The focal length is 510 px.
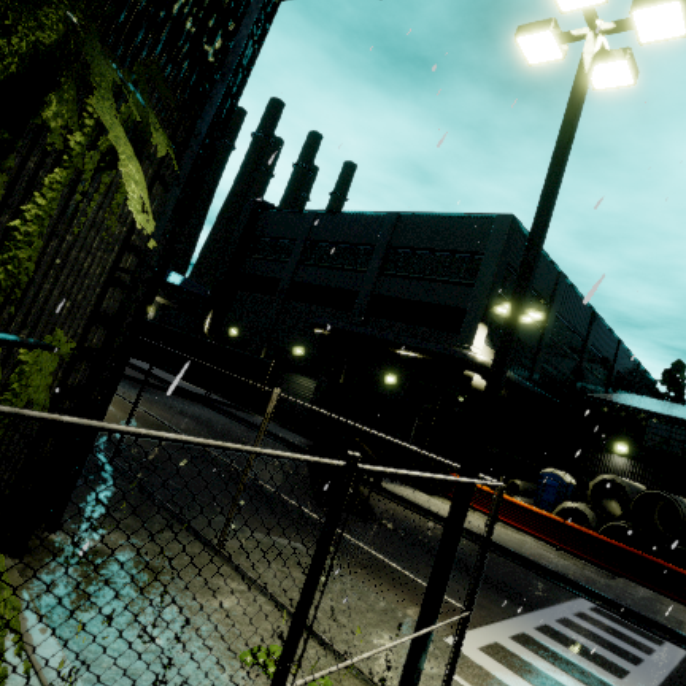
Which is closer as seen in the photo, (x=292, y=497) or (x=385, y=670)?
(x=385, y=670)

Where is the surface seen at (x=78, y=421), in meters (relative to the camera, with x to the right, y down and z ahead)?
(-1.19, 0.34, 2.44)

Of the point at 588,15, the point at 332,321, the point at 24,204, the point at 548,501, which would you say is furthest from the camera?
the point at 332,321

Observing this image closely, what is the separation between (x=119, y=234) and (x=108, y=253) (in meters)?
0.30

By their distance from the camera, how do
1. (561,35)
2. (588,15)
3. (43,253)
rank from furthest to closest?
(561,35) → (588,15) → (43,253)

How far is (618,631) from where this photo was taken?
13.6 m

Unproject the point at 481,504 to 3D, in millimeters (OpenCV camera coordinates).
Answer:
(6608, 7448, 24114)

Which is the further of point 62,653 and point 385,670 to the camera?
point 385,670

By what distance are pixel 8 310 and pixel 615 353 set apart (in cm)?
4691

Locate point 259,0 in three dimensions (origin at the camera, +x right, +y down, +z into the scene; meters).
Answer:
(-1.25, -5.22, 7.42)

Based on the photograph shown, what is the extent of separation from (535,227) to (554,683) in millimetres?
8091

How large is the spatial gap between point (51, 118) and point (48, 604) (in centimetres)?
567

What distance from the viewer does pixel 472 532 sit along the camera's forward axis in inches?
745

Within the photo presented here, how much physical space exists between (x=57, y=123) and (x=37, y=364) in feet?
9.02

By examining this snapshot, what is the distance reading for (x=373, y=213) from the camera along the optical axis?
110ft

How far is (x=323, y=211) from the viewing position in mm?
36991

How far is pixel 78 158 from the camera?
5.47m

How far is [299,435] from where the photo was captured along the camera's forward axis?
29782 mm

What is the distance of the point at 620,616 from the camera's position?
15.0 meters

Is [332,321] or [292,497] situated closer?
[292,497]

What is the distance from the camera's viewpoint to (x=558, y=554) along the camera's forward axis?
67.8ft

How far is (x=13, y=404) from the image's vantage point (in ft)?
19.3

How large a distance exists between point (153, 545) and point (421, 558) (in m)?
7.78
